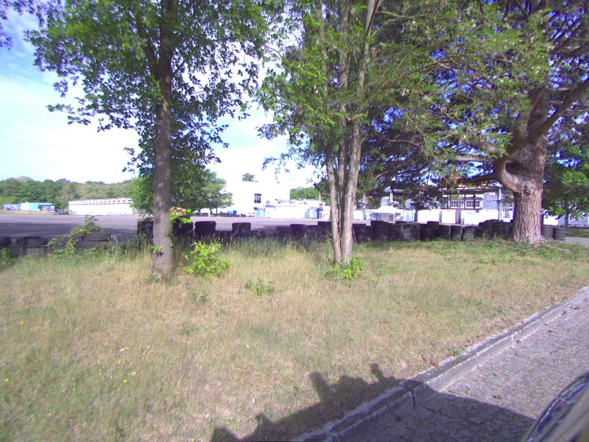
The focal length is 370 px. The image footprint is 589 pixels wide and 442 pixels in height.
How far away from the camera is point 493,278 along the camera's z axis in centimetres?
709

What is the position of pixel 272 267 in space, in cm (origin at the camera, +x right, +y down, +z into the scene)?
(-47, 96, 775)

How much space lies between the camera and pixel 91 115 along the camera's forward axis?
545 cm

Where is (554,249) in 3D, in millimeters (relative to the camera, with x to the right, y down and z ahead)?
(9092, 967, 13413)

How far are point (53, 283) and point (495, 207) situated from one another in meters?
78.4

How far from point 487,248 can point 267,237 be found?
25.7ft

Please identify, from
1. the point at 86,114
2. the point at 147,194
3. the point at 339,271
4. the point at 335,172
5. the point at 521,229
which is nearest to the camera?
the point at 86,114

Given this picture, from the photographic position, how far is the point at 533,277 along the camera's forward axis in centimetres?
752

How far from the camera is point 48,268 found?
6603 millimetres

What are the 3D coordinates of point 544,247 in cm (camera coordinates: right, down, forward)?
(911, 93, 1397)

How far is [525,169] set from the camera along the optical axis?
15097 millimetres

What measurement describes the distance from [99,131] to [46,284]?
7.94 feet

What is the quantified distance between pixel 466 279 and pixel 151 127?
598 cm

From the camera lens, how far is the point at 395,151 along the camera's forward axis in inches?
546

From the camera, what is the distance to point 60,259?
753 centimetres

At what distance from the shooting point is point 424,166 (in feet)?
54.9

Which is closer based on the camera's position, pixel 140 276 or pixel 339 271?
pixel 140 276

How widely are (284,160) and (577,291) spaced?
6.34m

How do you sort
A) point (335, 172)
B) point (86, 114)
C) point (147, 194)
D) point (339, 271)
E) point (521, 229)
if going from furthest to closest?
point (521, 229) → point (147, 194) → point (335, 172) → point (339, 271) → point (86, 114)

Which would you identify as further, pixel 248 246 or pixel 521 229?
pixel 521 229

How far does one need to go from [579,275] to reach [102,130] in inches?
414

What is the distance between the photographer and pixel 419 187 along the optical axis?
21237 millimetres
